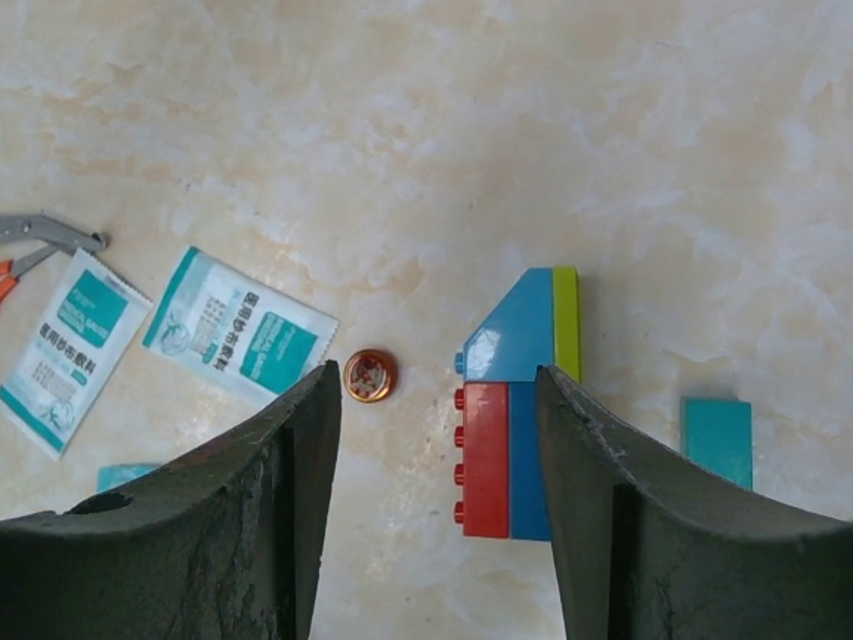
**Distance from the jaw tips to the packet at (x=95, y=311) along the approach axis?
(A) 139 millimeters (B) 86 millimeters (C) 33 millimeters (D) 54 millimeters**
(A) 139 millimeters

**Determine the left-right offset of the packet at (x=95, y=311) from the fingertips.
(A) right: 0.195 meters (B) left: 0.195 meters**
(B) left: 0.195 meters

